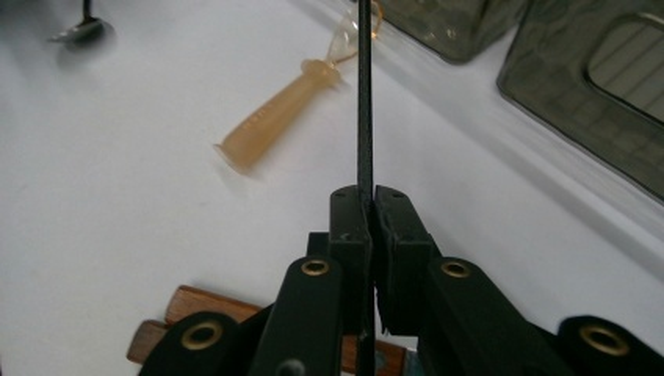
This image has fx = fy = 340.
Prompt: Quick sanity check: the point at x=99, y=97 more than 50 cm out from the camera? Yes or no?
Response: no

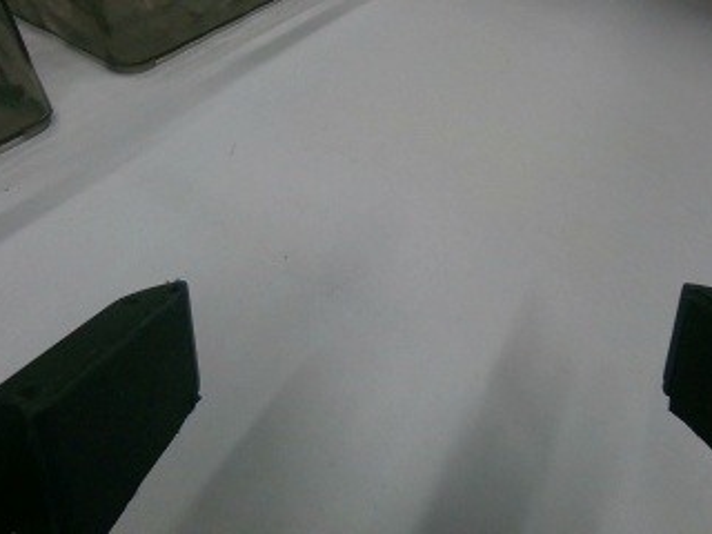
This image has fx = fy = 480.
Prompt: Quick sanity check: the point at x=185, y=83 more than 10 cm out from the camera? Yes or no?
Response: yes

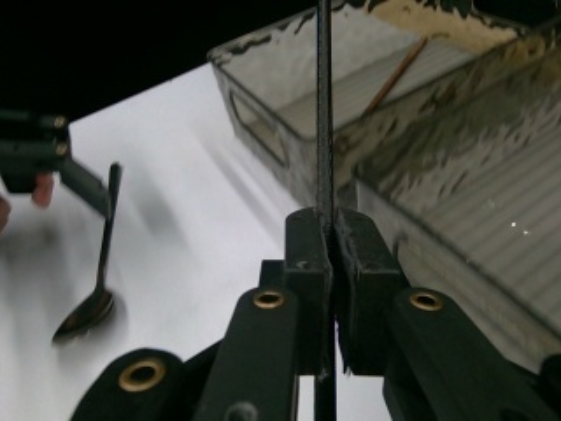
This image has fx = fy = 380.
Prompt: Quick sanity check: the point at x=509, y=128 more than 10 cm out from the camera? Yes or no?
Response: yes

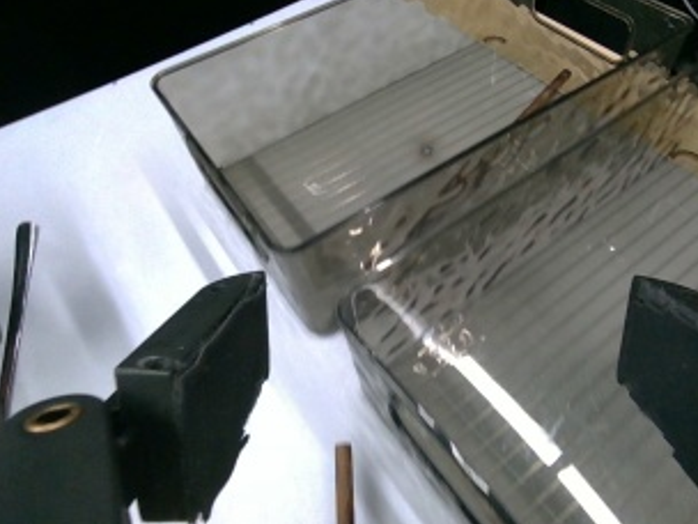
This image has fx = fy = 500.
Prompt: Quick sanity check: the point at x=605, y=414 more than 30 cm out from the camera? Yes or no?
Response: no

